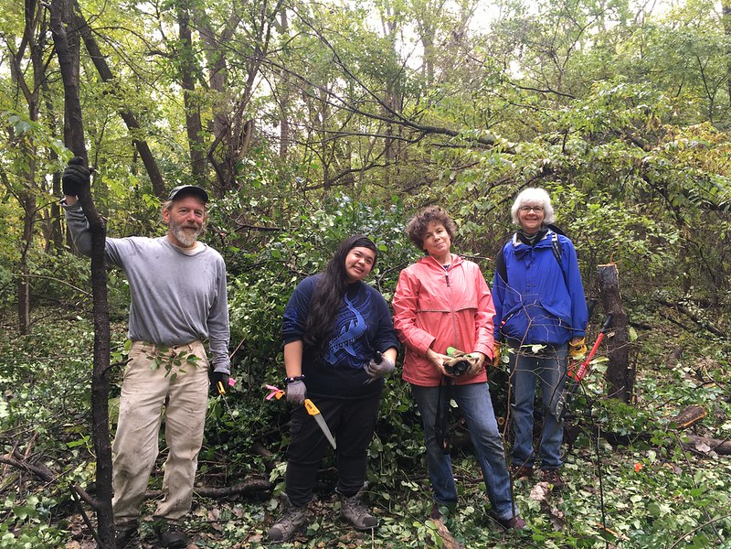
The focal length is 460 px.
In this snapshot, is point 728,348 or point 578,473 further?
point 728,348

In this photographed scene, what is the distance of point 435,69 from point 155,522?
41.7ft

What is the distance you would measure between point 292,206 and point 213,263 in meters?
2.90

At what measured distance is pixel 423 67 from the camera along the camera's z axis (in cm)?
1266

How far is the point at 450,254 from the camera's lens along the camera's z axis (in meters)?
3.19

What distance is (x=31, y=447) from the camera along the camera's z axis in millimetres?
3424

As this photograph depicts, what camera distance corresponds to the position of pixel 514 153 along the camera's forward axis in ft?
20.8

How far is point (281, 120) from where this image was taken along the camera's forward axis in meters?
8.96

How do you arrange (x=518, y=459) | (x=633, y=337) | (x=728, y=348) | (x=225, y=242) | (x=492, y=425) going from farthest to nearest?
(x=728, y=348) → (x=225, y=242) → (x=633, y=337) → (x=518, y=459) → (x=492, y=425)

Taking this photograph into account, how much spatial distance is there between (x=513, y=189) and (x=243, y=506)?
15.6 ft

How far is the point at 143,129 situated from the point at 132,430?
678cm

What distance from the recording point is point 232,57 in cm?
866

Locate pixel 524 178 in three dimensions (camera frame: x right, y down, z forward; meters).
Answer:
(2.00, -1.20, 5.77)

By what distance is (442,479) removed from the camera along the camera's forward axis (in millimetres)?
3045

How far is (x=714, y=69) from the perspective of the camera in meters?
9.93

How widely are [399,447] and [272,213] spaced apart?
140 inches

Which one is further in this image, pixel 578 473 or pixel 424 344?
pixel 578 473

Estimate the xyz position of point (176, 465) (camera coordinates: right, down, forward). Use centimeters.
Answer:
(-113, 114, 274)

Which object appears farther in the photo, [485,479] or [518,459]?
[518,459]

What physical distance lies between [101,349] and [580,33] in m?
12.7

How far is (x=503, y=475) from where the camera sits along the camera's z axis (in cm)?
287

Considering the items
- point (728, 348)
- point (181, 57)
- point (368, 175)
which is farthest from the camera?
point (368, 175)

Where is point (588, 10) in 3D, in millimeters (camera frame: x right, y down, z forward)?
(5632, -6646, 11578)
